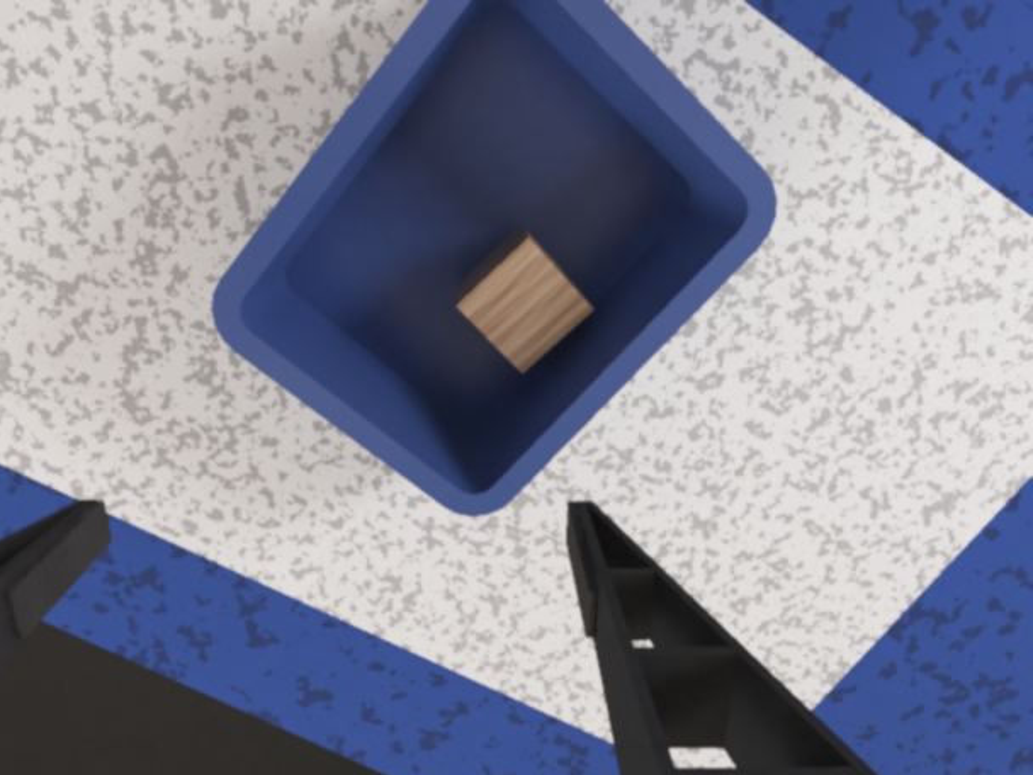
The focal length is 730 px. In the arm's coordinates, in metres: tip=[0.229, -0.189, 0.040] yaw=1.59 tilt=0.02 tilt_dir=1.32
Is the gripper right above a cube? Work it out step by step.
Cube: at (522, 299)
Spot straight below the gripper: (394, 347)
Offset right in the picture ≈ 0.039 m
Offset up in the picture ≈ 0.022 m
Picture right, in the arm's axes = (cos(yaw), sin(yaw)) = (cos(1.59), sin(1.59)) = (-0.019, 1.000)
Picture up, in the arm's axes = (-sin(yaw), cos(yaw)) = (-1.000, -0.019)
Move = offset right × picture right + offset up × picture up = 0.039 × (-0.019, 1.000) + 0.022 × (-1.000, -0.019) = (-0.023, 0.039) m
Target = tip + move = (0.229, -0.189) + (-0.023, 0.039) = (0.206, -0.150) m
Distance to move = √((-0.023)² + 0.039²) = 0.045 m
Lined up (within 0.02 m)? 0.045 ≥ 0.02, so no
